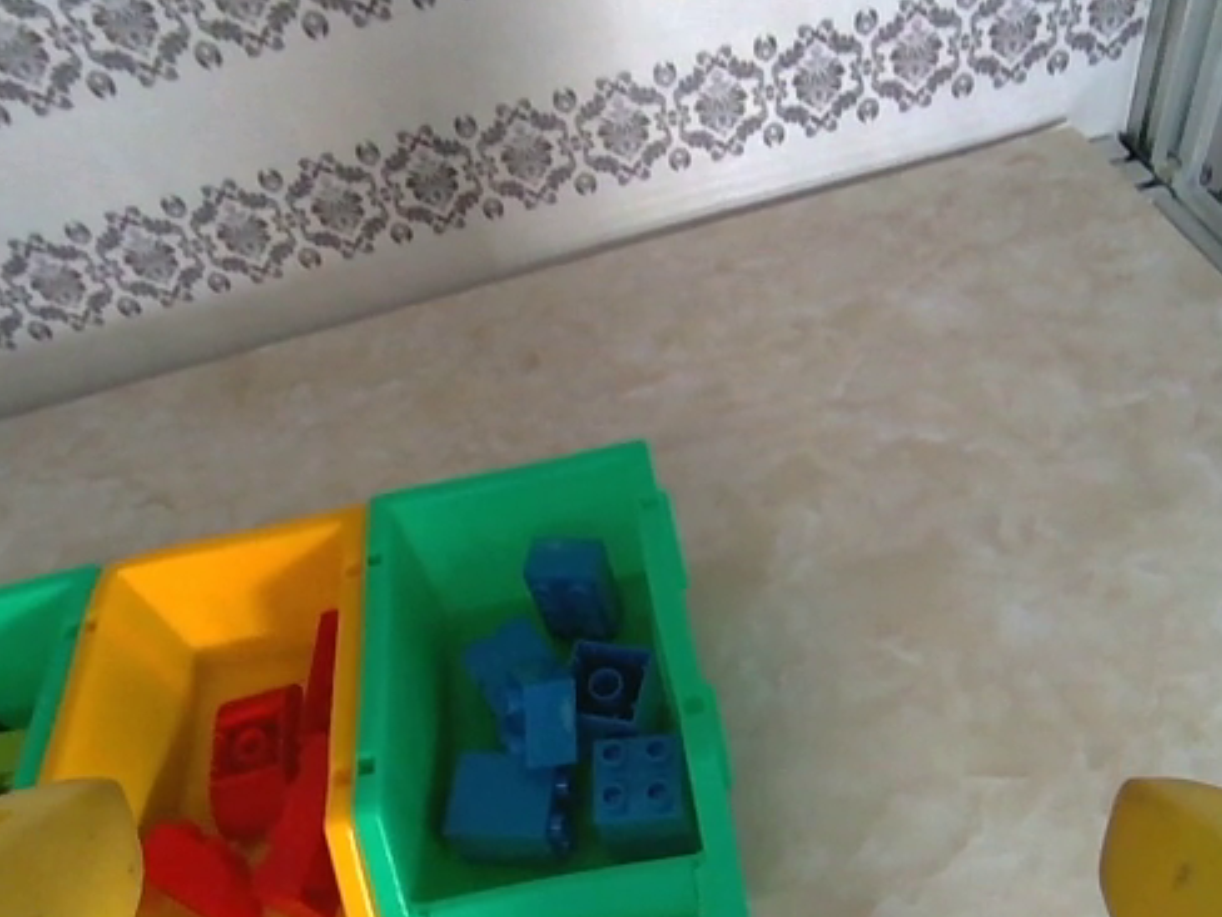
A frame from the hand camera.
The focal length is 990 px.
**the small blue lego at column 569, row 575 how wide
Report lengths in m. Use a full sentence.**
A grasp on the small blue lego at column 569, row 575 requires a jaw opening of about 0.036m.

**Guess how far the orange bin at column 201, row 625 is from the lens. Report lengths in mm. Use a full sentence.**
Seen from the camera, the orange bin at column 201, row 625 lies at a depth of 448mm.

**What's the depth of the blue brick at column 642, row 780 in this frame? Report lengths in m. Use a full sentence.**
The blue brick at column 642, row 780 is at a depth of 0.350m.

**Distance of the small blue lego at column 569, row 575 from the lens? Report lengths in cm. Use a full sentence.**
From the viewpoint of this photo, the small blue lego at column 569, row 575 is 40.5cm away.

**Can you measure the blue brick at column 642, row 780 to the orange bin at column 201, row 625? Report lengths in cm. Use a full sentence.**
The straight-line distance between the blue brick at column 642, row 780 and the orange bin at column 201, row 625 is 22.4cm.

